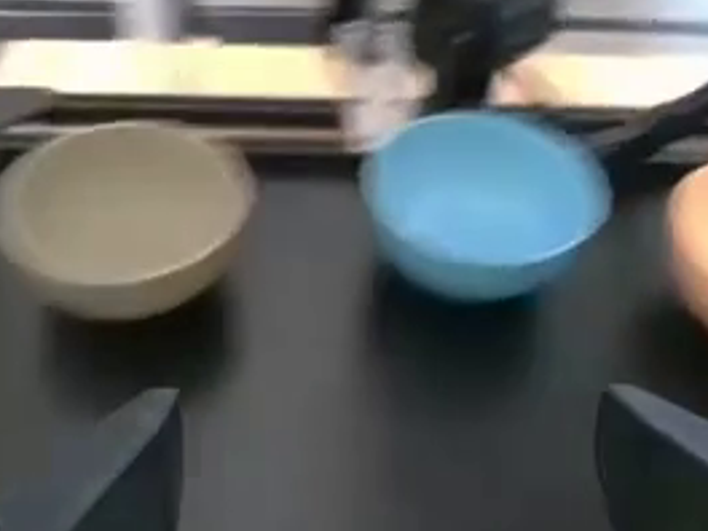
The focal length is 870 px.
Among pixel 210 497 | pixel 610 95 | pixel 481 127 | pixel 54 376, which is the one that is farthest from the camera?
pixel 610 95

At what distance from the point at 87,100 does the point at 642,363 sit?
46.6 cm

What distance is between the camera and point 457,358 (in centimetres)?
55.6

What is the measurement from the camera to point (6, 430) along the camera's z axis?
49.1 centimetres

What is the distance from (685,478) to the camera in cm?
8.6

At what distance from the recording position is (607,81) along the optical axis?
0.78m

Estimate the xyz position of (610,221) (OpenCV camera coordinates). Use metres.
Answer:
(0.191, -0.033, 0.660)

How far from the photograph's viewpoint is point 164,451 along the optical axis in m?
0.09

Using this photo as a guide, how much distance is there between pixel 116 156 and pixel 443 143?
225 millimetres

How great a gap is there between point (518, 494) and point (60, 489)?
44.4cm

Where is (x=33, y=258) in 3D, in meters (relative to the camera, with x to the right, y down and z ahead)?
(-0.189, -0.004, 0.502)

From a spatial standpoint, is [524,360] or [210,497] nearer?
[210,497]

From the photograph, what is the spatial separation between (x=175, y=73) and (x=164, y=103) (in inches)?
2.26

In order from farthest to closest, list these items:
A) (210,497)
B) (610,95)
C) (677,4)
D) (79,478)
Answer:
1. (677,4)
2. (610,95)
3. (210,497)
4. (79,478)

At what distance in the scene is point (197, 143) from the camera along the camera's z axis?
0.57 metres

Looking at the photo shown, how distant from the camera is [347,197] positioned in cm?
65.7

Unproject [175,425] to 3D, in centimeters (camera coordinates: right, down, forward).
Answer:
(-2.1, 1.9, 10.1)

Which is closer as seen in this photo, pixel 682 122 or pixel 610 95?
pixel 682 122

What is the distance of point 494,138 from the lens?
61.6 cm

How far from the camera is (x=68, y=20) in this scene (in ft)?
7.92

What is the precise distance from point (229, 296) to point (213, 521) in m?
0.16

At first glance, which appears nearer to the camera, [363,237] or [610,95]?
[363,237]

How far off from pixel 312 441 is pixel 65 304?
0.548 ft
